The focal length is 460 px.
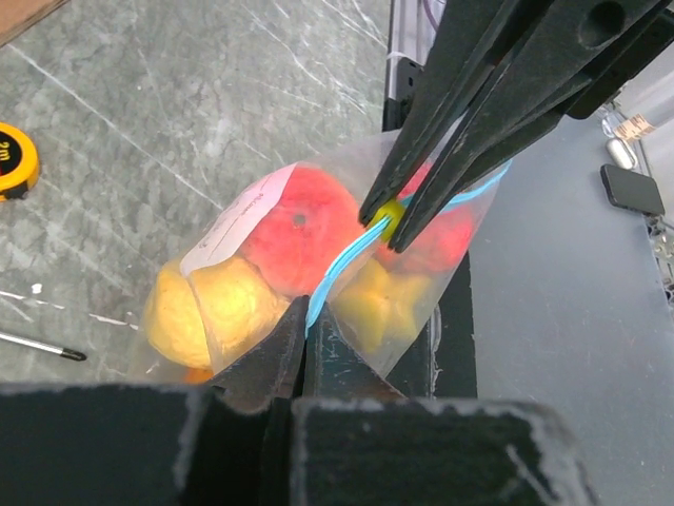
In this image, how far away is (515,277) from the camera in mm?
533

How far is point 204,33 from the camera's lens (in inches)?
18.40

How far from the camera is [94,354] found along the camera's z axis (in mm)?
301

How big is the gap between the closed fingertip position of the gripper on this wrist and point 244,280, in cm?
11.2

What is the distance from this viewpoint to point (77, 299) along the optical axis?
1.015ft

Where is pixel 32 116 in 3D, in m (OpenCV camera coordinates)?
(-0.237, -0.106, 0.347)

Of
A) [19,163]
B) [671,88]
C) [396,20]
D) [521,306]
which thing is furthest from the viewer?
[671,88]

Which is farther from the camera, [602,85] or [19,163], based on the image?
[19,163]

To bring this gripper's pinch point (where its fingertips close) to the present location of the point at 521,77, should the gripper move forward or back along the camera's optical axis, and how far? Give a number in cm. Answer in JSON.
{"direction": "back", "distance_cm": 3.6}

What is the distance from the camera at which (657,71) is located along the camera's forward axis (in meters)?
0.925

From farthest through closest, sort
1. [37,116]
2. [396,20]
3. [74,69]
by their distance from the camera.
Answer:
[396,20]
[74,69]
[37,116]

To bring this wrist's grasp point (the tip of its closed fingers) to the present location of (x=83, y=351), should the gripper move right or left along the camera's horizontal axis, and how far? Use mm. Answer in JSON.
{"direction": "left", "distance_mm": 161}

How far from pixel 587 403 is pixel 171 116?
1.724 ft

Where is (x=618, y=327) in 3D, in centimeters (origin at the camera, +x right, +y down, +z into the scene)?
(36.7, 9.7, 59.2)

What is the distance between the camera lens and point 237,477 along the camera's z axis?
49 millimetres

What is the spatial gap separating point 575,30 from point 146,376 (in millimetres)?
309

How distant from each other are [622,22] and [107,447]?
0.404 feet

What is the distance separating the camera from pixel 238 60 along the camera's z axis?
47.5 cm

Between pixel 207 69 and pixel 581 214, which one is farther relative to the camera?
pixel 581 214

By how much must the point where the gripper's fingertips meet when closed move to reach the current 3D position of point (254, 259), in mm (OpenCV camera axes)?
(-39, -15, 108)

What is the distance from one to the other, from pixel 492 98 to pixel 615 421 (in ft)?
1.755

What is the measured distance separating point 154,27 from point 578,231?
0.587 meters

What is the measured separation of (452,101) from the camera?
0.404ft

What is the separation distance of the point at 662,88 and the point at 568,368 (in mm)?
534

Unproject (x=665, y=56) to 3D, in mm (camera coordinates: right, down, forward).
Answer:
(656, -393, 910)

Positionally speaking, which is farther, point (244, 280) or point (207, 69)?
point (207, 69)

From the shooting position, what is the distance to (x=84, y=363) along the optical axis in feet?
0.972
